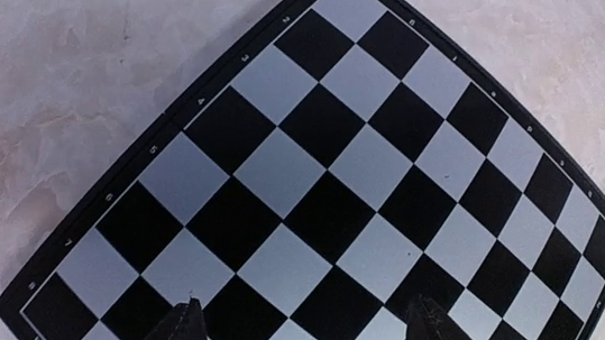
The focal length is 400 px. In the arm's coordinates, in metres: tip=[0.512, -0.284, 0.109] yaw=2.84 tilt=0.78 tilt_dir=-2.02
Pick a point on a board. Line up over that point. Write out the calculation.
Board: pixel (345, 170)
Going straight down, the gripper lands at: (280, 291)
Gap right in the picture ≈ 0.032 m
Gap up in the picture ≈ 0.057 m
Picture right, in the arm's axes = (cos(yaw), sin(yaw)) = (cos(2.84), sin(2.84)) = (-0.955, 0.297)
Picture up, in the arm's axes = (-sin(yaw), cos(yaw)) = (-0.297, -0.955)
Move = gap right * picture right + gap up * picture up = 0.032 * (-0.955, 0.297) + 0.057 * (-0.297, -0.955) = (-0.047, -0.045) m
Goal = tip + move = (0.512, -0.284) + (-0.047, -0.045) = (0.465, -0.329) m
Length of the move = sqrt((-0.047)^2 + (-0.045)^2) = 0.065 m
Already lined up (within 0.02 m)? 0.065 >= 0.02, so no
